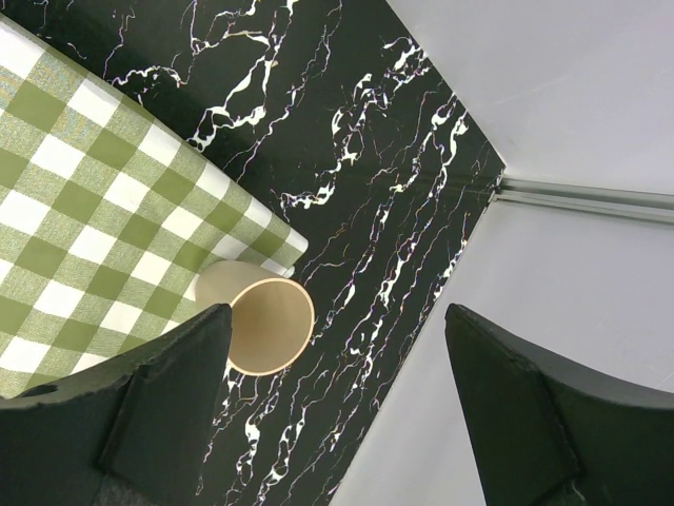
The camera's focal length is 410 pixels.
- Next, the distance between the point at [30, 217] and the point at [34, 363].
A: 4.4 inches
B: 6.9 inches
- A
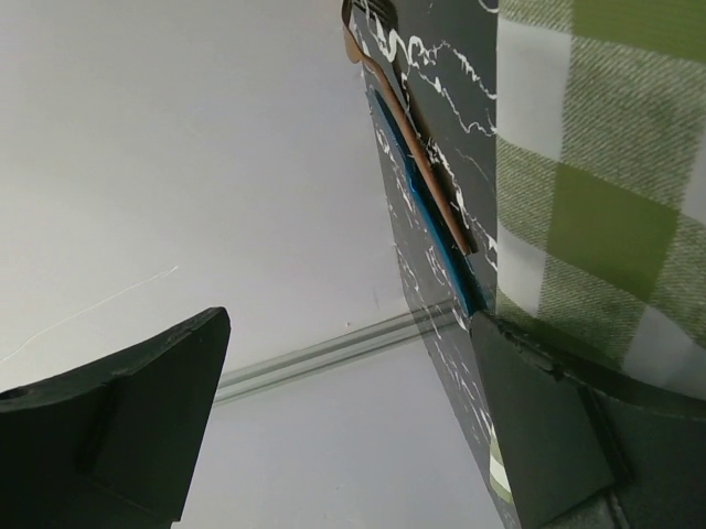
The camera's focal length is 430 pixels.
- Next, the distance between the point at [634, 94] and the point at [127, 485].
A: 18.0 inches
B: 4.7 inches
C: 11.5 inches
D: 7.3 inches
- B
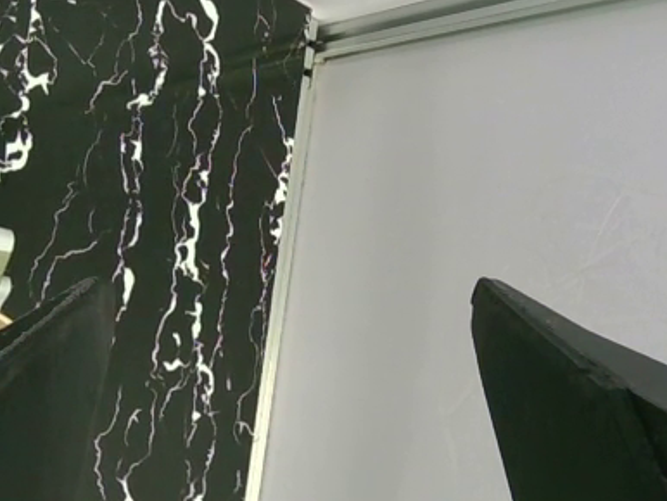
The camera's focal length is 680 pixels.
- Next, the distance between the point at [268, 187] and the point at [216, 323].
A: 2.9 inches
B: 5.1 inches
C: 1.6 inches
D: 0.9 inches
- B
